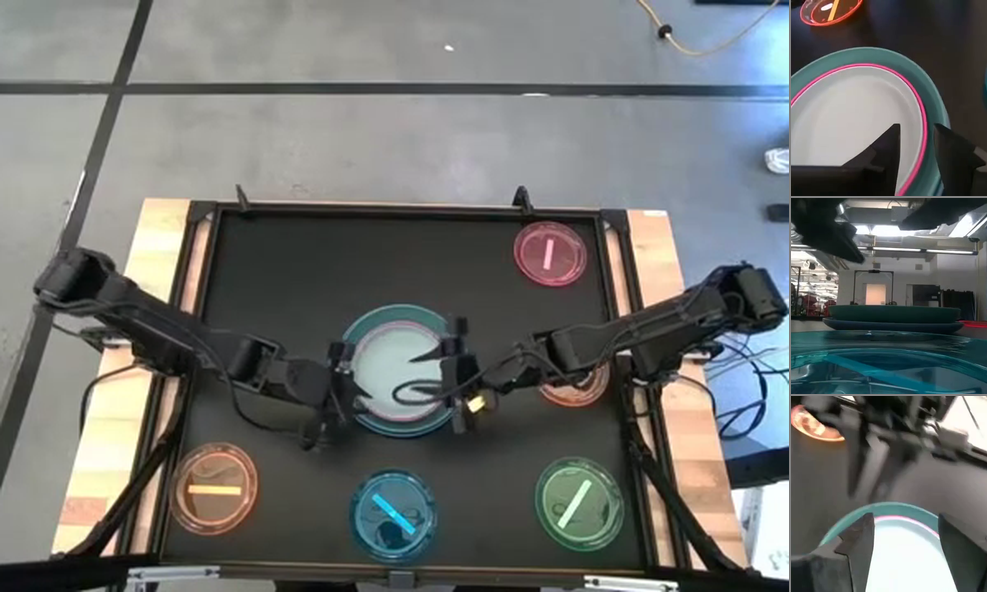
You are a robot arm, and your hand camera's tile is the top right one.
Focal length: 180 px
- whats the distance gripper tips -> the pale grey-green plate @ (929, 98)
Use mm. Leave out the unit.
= 102
